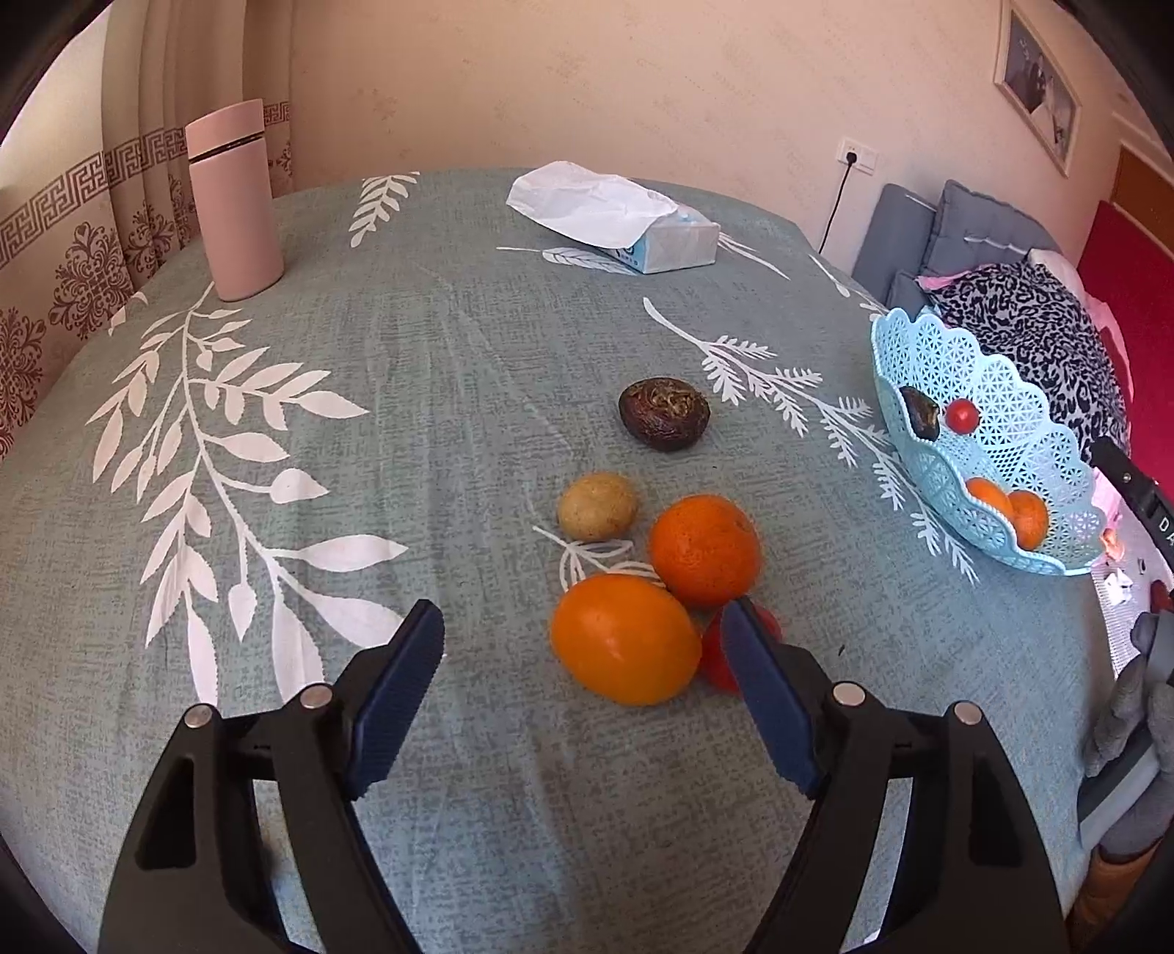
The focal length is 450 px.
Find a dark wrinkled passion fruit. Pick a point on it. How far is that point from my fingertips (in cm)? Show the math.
Where the fingertips would meet: pixel (580, 602), depth ≈ 13.1 cm
Dark wrinkled passion fruit: pixel (662, 412), depth ≈ 19.1 cm
Ahead = object depth − fingertip depth = 19.1 − 13.1 = 6.0 cm
Right of the fingertips ≈ 3.5 cm
Down from the fingertips ≈ -6.6 cm
Distance = √(ahead² + right² + down²) = √(6.0² + 3.5² + (-6.6)²) = 9.6 cm
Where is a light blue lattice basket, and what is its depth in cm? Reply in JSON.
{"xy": [935, 362], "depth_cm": 25.5}
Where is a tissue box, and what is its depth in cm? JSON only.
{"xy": [682, 240], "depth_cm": 31.3}
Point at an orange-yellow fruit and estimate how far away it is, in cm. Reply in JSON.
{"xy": [621, 634], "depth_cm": 11.4}
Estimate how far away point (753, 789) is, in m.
0.109
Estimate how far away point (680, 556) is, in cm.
13.6
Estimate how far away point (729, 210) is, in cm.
45.2
